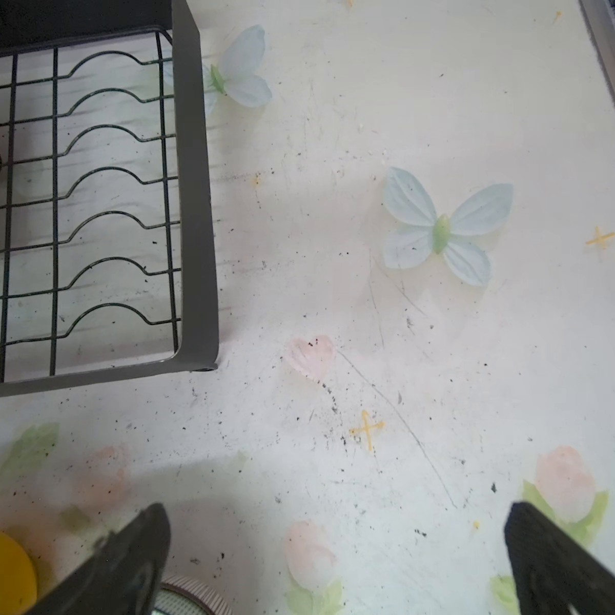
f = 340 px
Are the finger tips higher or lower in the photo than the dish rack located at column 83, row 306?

Lower.

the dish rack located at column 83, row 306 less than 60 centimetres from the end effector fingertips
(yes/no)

Yes.

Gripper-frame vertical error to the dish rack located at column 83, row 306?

Down by 2.3 centimetres.

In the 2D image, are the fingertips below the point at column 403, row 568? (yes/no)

No.

